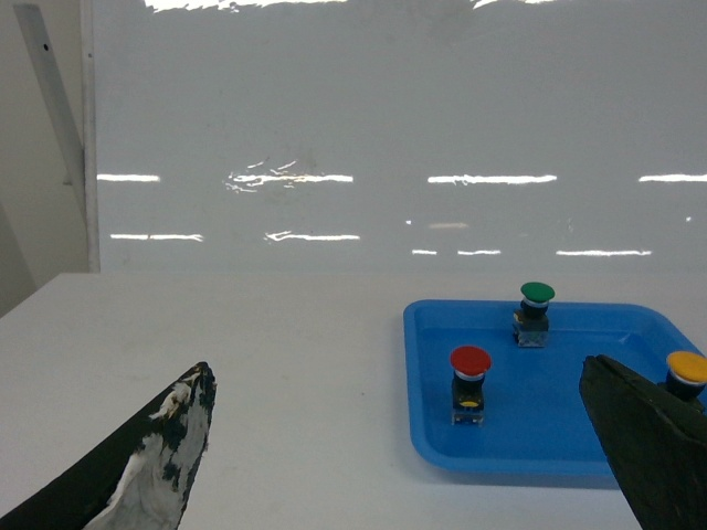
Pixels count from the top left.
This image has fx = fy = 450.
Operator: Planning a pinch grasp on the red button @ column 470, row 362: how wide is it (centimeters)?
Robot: 3.6 cm
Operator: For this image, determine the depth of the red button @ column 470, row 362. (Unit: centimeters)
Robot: 41.1 cm
